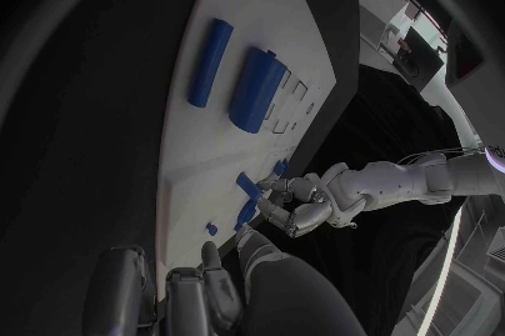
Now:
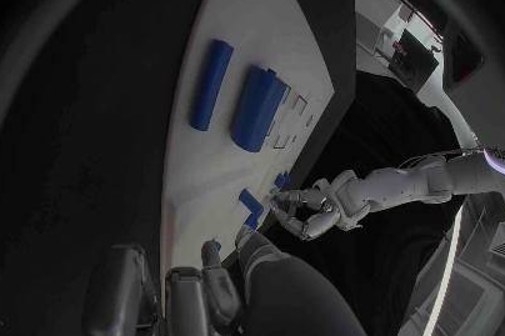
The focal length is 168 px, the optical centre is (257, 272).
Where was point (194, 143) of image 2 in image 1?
[192, 120]
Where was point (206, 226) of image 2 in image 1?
[203, 208]
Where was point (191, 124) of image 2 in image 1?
[189, 100]
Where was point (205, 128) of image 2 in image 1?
[203, 105]
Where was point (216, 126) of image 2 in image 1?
[215, 105]
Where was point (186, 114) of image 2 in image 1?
[185, 90]
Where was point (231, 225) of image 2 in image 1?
[229, 209]
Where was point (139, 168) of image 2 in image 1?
[136, 142]
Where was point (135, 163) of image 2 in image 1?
[132, 137]
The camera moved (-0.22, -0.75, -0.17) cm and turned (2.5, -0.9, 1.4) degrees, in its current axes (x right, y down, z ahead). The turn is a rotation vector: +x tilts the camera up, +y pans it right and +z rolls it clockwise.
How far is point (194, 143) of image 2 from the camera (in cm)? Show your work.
Match in image 1: (192, 120)
Lens distortion: too large to triangulate
Depth ≈ 11.1 cm
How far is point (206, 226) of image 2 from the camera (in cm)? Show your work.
Match in image 1: (203, 208)
Lens distortion: too large to triangulate
Depth ≈ 19.9 cm
